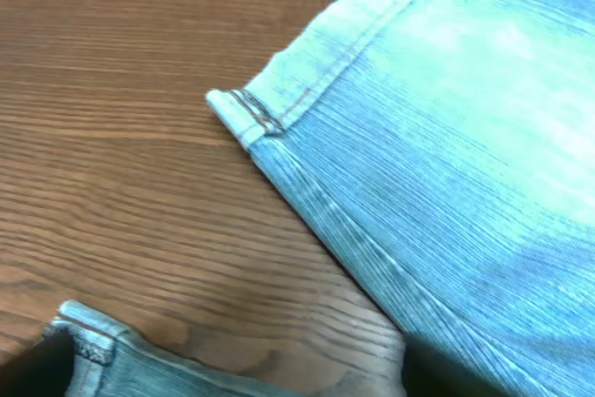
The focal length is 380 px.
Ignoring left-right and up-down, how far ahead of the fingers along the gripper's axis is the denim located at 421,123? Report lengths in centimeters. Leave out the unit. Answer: 11.5
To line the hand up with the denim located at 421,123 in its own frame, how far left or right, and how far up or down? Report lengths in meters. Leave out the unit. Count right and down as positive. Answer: [0.088, -0.030]
